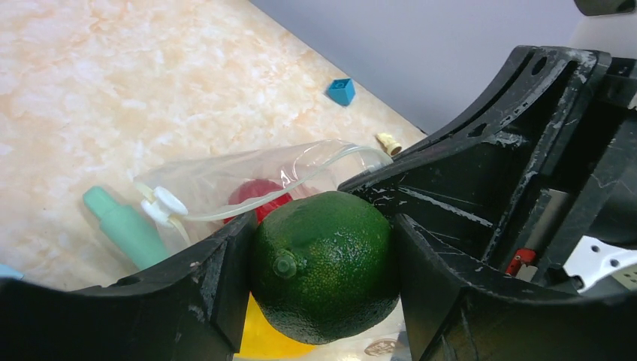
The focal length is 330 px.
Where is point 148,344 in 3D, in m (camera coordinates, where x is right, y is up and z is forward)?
(-0.033, -0.031, 0.060)

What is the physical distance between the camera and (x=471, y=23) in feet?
1.550

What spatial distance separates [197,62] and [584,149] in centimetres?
45.2

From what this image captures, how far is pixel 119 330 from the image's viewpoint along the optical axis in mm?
52

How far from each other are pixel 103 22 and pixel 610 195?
538 mm

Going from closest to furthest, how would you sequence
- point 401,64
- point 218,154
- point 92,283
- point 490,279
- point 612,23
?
point 490,279 < point 612,23 < point 92,283 < point 218,154 < point 401,64

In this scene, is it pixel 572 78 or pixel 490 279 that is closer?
pixel 490 279

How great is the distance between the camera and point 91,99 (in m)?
0.361

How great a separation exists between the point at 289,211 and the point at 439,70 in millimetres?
499

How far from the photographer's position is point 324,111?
1.647ft

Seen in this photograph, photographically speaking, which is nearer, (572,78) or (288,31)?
(572,78)

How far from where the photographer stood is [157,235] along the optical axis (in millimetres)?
298

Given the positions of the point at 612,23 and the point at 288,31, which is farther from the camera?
the point at 288,31

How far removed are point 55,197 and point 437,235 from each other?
341 millimetres

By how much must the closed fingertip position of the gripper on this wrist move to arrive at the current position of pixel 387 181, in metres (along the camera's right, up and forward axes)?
(0.032, 0.019, 0.013)

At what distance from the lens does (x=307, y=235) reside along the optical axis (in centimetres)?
11.5

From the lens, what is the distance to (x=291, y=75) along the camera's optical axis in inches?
20.11

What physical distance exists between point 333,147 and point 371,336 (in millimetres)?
247

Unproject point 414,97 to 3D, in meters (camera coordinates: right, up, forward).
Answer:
(0.164, 0.151, 0.588)

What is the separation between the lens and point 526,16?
1.432 ft

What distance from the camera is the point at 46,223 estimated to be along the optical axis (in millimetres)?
290

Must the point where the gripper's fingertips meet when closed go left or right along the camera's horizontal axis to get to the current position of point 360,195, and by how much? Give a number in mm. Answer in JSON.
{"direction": "right", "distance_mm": 19}

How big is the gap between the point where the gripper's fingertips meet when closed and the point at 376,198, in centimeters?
3.5

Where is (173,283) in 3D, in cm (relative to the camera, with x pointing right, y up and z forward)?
(-3.3, -2.3, 7.2)

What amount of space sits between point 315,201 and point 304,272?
30 mm

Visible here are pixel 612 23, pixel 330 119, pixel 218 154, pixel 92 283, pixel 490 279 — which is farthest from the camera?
pixel 330 119

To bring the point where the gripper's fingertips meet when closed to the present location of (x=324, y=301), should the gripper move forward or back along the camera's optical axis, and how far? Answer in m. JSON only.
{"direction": "back", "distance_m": 0.040}
